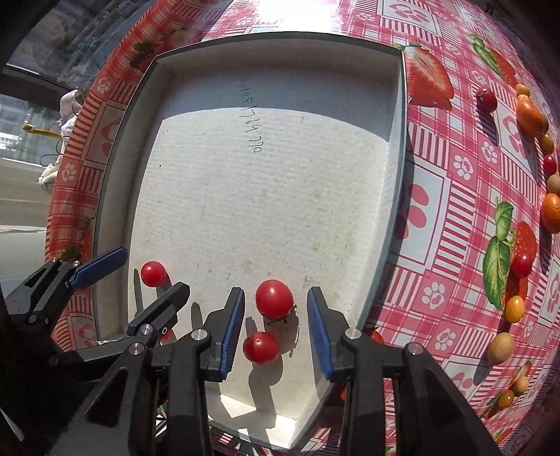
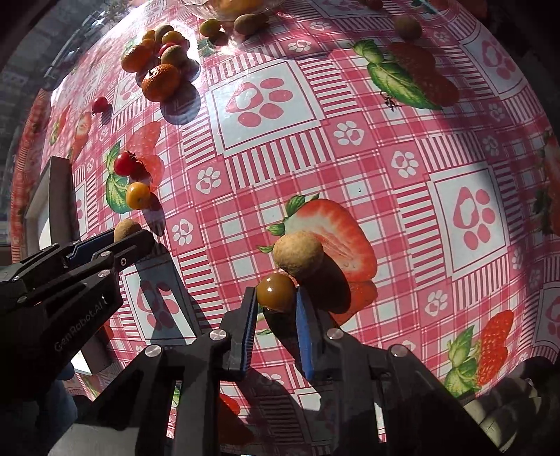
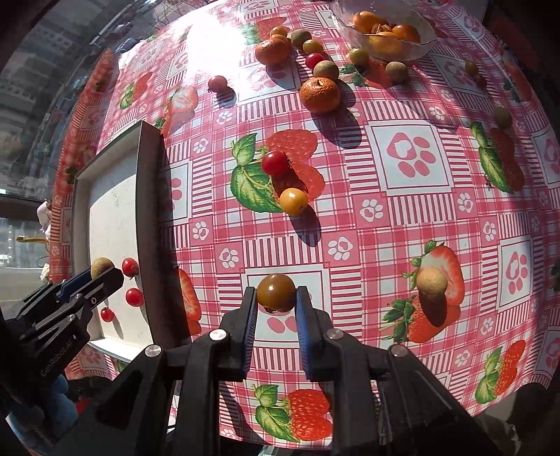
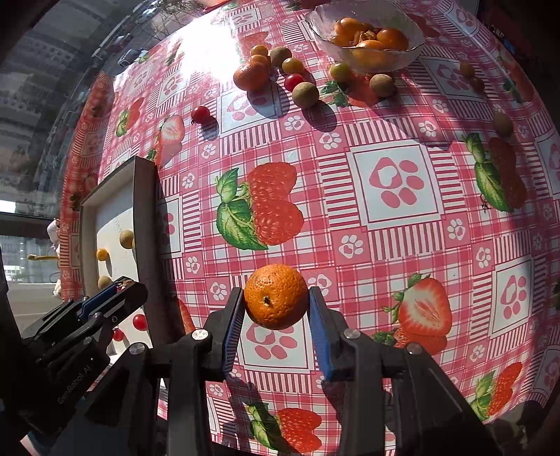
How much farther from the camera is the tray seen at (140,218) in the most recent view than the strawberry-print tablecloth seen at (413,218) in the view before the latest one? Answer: 6.5 cm
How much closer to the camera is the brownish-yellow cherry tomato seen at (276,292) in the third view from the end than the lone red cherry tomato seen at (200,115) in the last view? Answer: 10.1 cm
